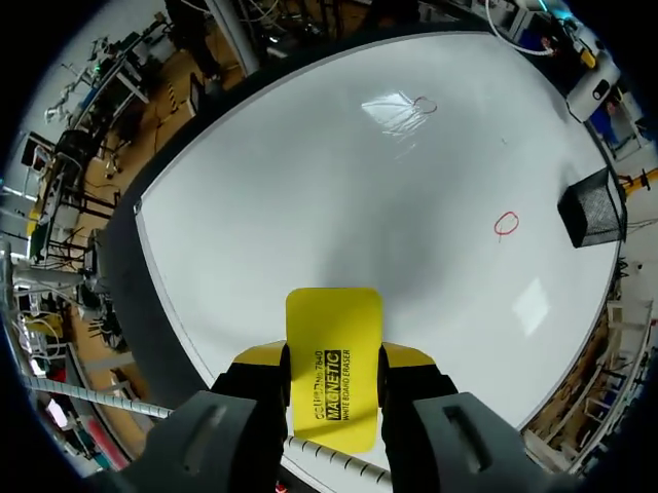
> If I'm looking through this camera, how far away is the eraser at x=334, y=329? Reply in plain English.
Seen from the camera, the eraser at x=334, y=329 lies at a depth of 0.095 m.
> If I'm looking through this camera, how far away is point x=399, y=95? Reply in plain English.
Seen from the camera, point x=399, y=95 lies at a depth of 0.198 m.
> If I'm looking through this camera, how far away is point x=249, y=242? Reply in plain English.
Seen from the camera, point x=249, y=242 lies at a depth of 0.191 m.
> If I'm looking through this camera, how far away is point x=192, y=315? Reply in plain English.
Seen from the camera, point x=192, y=315 lies at a depth of 0.188 m.
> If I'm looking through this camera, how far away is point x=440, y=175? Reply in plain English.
Seen from the camera, point x=440, y=175 lies at a depth of 0.183 m.
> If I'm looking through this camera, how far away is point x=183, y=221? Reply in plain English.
Seen from the camera, point x=183, y=221 lies at a depth of 0.202 m.
